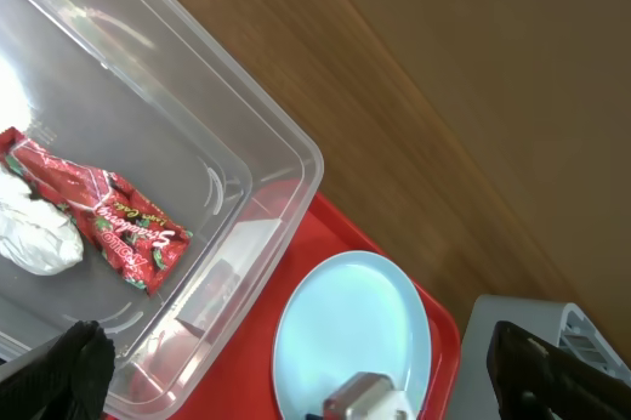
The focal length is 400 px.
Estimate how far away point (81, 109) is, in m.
0.280
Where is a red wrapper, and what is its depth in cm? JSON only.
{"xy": [94, 208], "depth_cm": 26.1}
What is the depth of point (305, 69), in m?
0.407
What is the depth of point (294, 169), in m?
0.276
